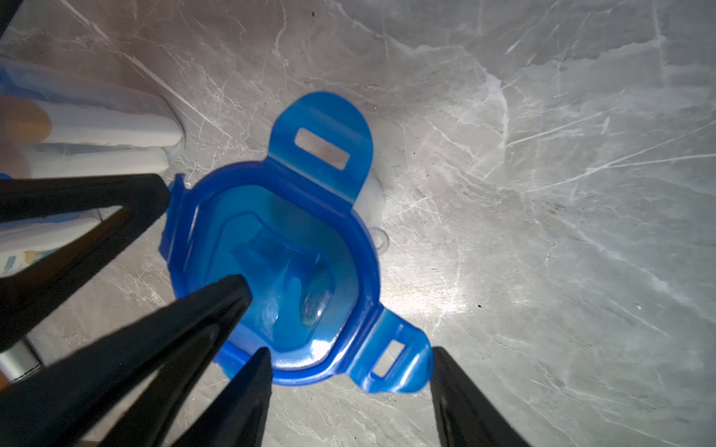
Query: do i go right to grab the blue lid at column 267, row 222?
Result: nope
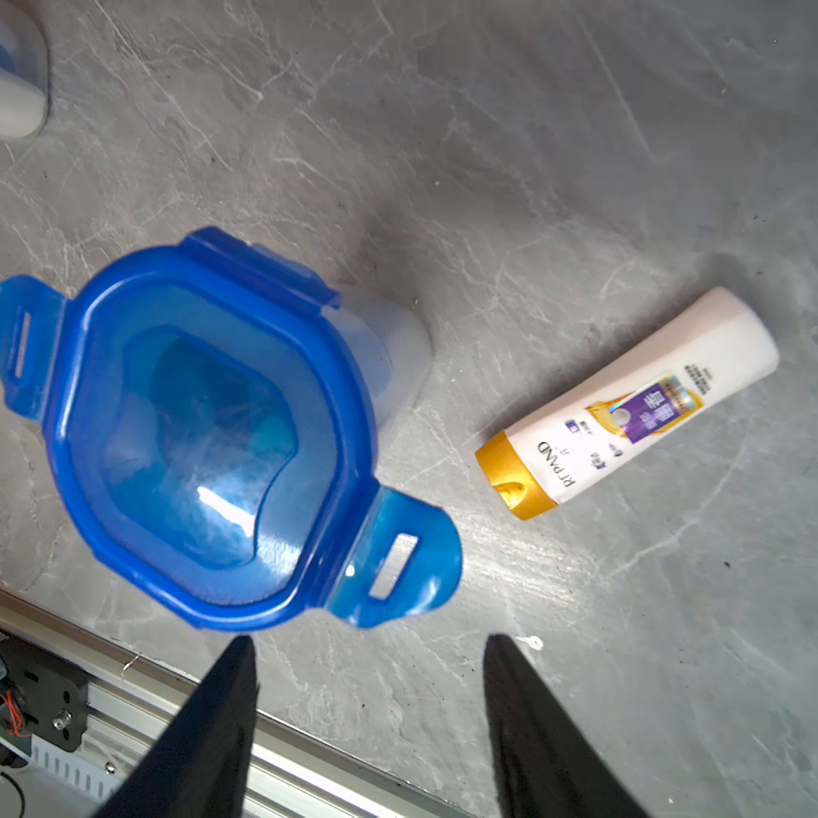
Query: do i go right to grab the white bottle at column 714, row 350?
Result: yep
